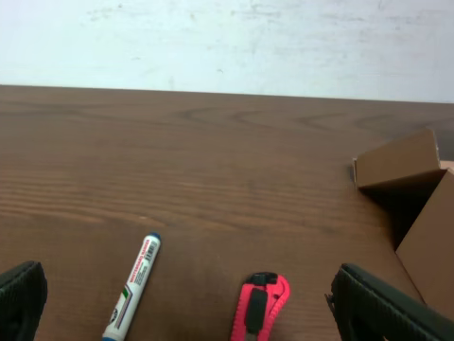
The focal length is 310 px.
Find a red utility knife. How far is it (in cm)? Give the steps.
Position in the image: (266, 290)
Edge pixels: (239, 303), (278, 313)
Apparent size = sqrt((278 - 239)^2 + (313 - 303)^2) = 40 px
True size ≈ 3.1 cm
Depth = focal length * true size / apparent size = 310 * 3.1 / 40 = 24.0 cm
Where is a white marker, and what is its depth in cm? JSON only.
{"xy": [117, 328], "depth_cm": 21.6}
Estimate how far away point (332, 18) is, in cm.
49.6
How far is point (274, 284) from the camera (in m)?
0.250
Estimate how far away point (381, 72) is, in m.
0.540
